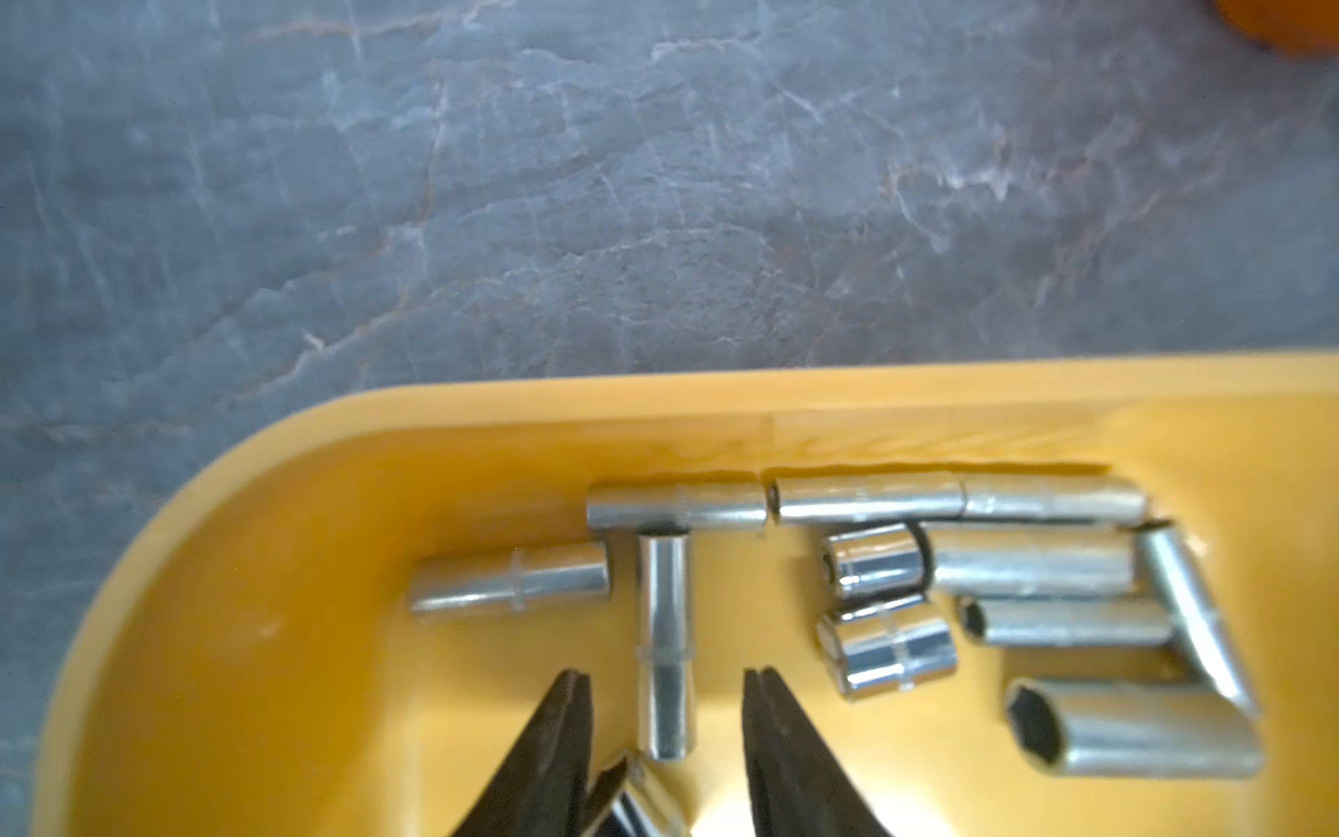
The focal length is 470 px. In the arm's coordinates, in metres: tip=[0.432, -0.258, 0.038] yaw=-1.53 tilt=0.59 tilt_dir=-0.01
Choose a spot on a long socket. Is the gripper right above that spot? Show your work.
Long socket: at (667, 702)
Going straight down, the gripper lands at: (662, 656)
Gap right in the image ≈ 0.002 m
Gap up in the image ≈ -0.009 m
Image right, in the arm's axes = (cos(yaw), sin(yaw)) = (cos(-1.53), sin(-1.53)) = (0.041, -0.999)
Image up, in the arm's axes = (-sin(yaw), cos(yaw)) = (0.999, 0.041)
Move = gap right × image right + gap up × image up = 0.002 × (0.041, -0.999) + (-0.009) × (0.999, 0.041) = (-0.009, -0.002) m
Target = tip + move = (0.432, -0.258) + (-0.009, -0.002) = (0.423, -0.260) m
Length of the move = √((-0.009)² + (-0.002)²) = 0.009 m
Lined up (within 0.02 m)? 0.009 < 0.02, so yes
